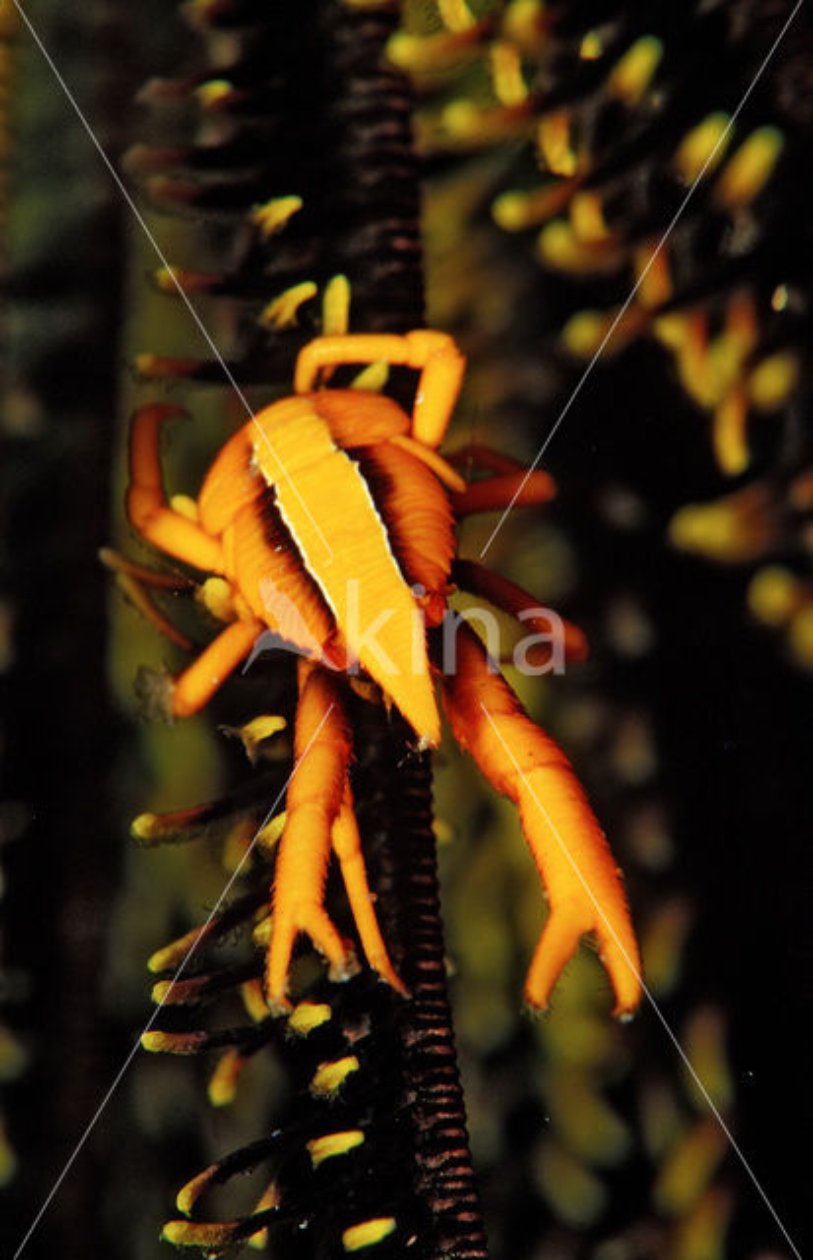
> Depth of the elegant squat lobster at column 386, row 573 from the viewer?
7.1 cm
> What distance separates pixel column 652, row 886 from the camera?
7.0 cm
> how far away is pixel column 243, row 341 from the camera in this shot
7.9 cm
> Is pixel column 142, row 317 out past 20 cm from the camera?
no
